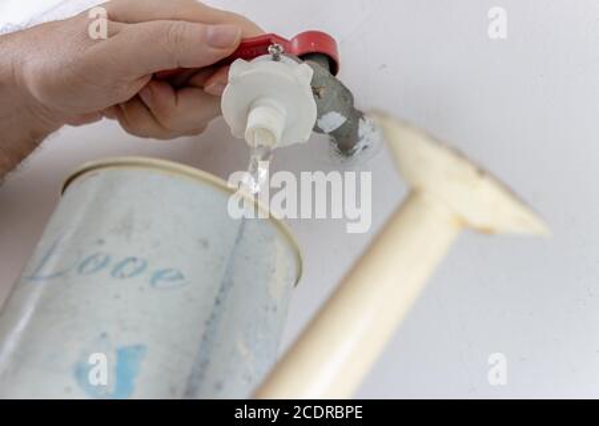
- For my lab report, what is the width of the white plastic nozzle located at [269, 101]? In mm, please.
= 50
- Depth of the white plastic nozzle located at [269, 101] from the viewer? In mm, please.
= 610
